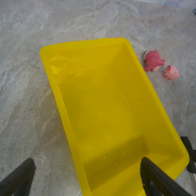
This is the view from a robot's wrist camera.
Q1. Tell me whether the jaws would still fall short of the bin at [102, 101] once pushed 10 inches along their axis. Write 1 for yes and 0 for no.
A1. 0

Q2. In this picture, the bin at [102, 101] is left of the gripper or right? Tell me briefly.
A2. Right for the bin at [102, 101].

